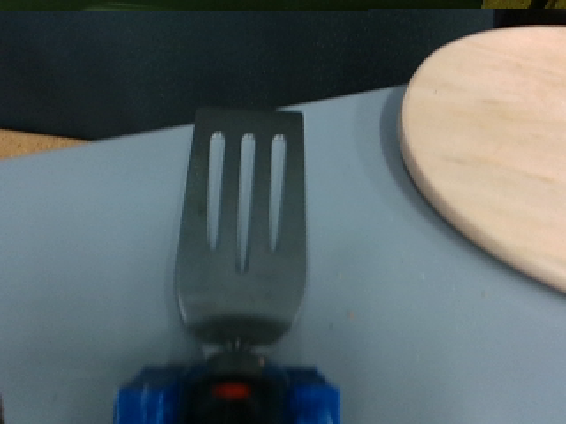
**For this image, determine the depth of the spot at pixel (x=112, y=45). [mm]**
It's 393 mm away.

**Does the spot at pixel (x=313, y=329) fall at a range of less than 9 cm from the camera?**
no

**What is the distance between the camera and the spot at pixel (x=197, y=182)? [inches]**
It's about 7.6 in away.

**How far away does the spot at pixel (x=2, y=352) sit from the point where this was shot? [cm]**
Its depth is about 16.4 cm.

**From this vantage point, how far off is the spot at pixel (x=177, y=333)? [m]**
Looks like 0.171 m.

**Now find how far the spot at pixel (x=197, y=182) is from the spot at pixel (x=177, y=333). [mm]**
Estimated: 53 mm.

